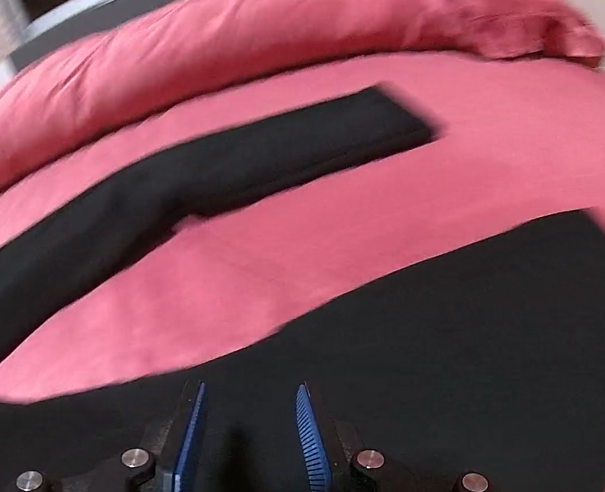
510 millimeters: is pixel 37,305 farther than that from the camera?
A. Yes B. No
B
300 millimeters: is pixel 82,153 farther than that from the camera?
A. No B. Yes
B
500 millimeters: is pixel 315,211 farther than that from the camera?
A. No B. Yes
A
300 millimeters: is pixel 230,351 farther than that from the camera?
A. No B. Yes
A
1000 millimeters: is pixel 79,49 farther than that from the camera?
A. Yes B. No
B
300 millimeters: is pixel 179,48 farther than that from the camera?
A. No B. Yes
B
